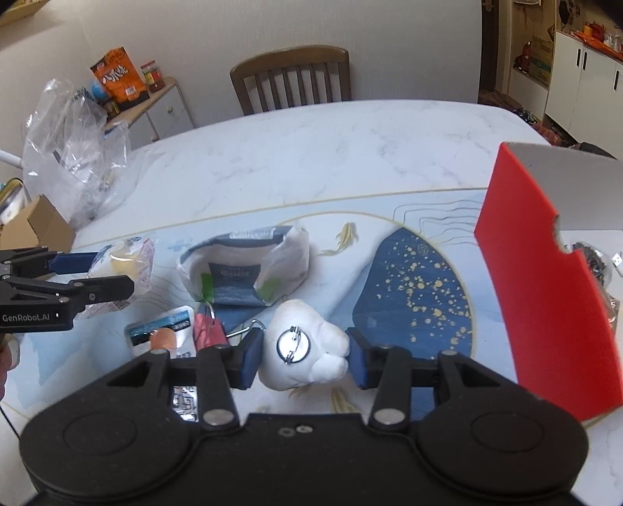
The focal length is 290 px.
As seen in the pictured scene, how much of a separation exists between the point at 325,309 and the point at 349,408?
86mm

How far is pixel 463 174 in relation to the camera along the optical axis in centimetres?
32.2

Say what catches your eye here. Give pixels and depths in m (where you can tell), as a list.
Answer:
- cardboard box (38, 225)
- red-sided box (545, 280): 0.142 m
- blue-white snack bag (245, 268): 0.233 m
- pink binder clip (208, 331): 0.219 m
- white plush brooch (303, 350): 0.134 m
- sausage packet (163, 334): 0.235 m

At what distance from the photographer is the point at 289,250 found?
0.22 metres

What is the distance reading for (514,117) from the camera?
411mm

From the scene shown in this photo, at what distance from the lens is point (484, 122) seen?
40.3cm

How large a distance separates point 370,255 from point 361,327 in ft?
0.25

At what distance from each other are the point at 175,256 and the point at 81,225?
0.29 m

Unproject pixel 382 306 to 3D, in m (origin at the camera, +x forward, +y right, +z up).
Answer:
(0.235, 0.064, -0.034)

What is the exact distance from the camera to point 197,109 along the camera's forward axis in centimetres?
107.1

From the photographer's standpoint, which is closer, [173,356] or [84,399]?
[84,399]

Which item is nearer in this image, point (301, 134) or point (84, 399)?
point (84, 399)

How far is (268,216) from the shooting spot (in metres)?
0.33

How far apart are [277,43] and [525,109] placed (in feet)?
7.66

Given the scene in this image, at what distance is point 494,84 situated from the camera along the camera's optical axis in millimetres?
2090

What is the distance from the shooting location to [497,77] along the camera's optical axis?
2.00 meters

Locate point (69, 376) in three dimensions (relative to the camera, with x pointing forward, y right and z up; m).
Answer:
(0.234, -0.275, -0.128)

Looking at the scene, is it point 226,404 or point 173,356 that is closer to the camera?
point 226,404
